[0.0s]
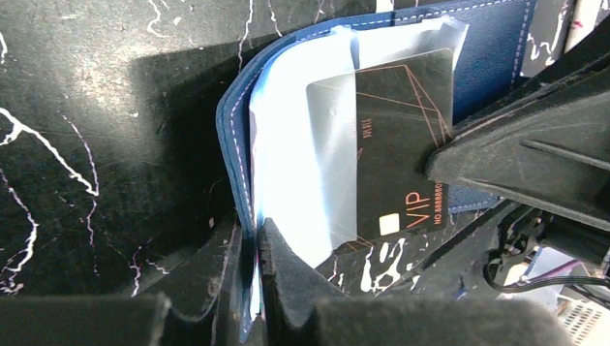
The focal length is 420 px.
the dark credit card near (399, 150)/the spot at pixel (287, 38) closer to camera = spot at pixel (287, 38)
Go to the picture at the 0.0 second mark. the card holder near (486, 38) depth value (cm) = 17.6
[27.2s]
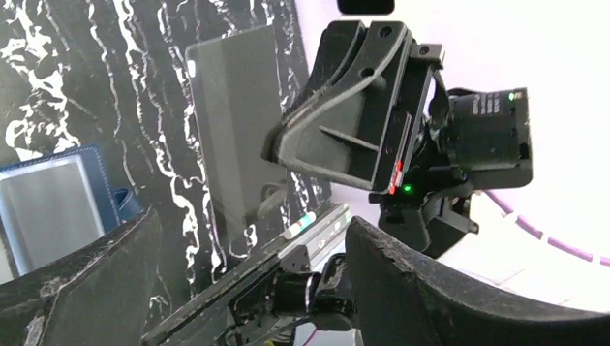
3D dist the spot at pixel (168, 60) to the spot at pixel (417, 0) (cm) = 27.2
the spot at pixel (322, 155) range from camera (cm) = 22.3
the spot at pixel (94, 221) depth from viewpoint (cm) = 33.6
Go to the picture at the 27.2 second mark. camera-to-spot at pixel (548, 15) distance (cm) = 61.7
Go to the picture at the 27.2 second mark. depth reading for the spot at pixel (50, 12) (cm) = 32.1
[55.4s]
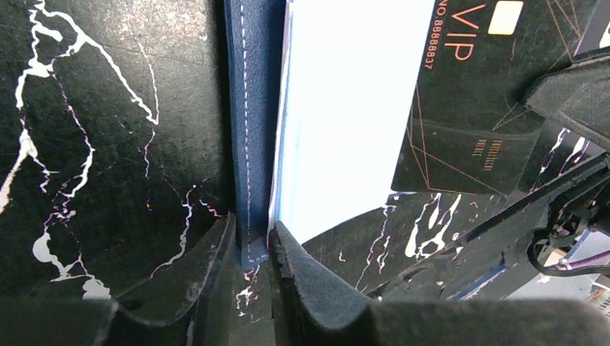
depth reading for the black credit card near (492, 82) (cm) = 15.8
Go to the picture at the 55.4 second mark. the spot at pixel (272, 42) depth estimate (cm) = 11.4
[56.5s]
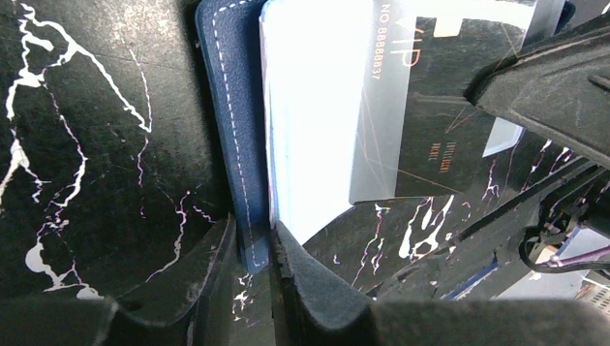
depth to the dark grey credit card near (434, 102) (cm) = 15.6
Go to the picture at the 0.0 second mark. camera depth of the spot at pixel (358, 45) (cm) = 16.1
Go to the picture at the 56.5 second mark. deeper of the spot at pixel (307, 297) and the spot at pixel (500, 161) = spot at pixel (500, 161)
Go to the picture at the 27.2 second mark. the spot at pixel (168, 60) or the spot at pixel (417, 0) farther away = spot at pixel (168, 60)
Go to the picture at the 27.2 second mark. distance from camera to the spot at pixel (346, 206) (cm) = 83.7
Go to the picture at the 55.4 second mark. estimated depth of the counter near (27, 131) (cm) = 9.1
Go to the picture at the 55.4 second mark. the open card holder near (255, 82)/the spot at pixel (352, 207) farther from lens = spot at pixel (352, 207)
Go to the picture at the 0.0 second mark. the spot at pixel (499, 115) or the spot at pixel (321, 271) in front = spot at pixel (499, 115)
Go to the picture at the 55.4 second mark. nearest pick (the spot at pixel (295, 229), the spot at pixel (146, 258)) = spot at pixel (146, 258)
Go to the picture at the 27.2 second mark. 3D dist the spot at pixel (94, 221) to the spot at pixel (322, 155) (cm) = 22.4
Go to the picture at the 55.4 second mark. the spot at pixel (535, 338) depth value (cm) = 3.4
